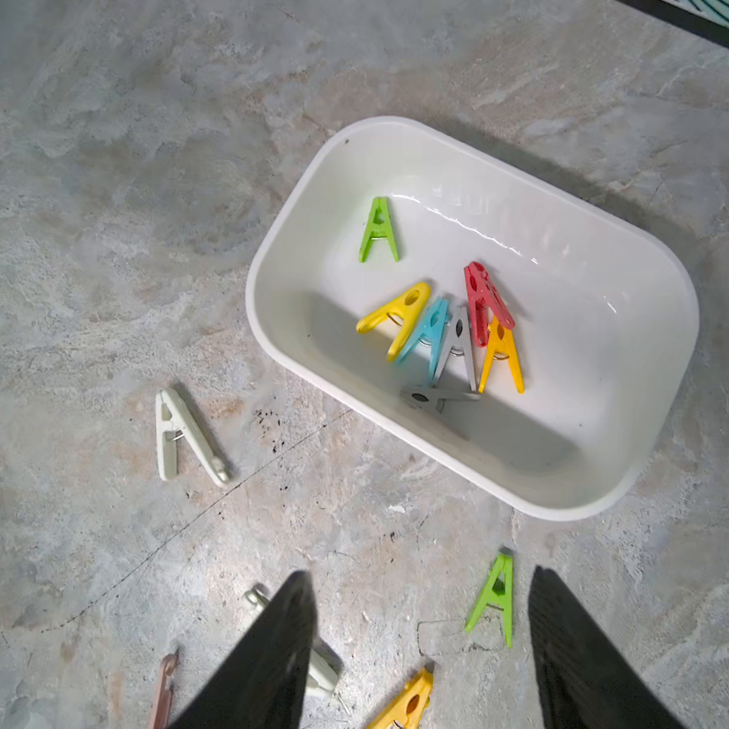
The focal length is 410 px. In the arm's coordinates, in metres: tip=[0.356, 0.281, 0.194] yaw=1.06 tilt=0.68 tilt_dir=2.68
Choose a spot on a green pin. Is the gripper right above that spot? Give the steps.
Green pin: at (505, 568)
Going straight down, the gripper lands at: (426, 504)
Gap right in the image ≈ 0.051 m
Gap up in the image ≈ -0.036 m
Image right, in the arm's axes = (cos(yaw), sin(yaw)) = (cos(1.06), sin(1.06)) = (0.489, 0.872)
Image up, in the arm's axes = (-sin(yaw), cos(yaw)) = (-0.872, 0.489)
Move = gap right · image right + gap up · image up = 0.051 · (0.489, 0.872) + (-0.036) · (-0.872, 0.489) = (0.056, 0.027) m
Goal = tip + move = (0.356, 0.281) + (0.056, 0.027) = (0.412, 0.308) m
Length of the move = √(0.056² + 0.027²) = 0.062 m
Lined up (within 0.02 m)? 0.062 ≥ 0.02, so no
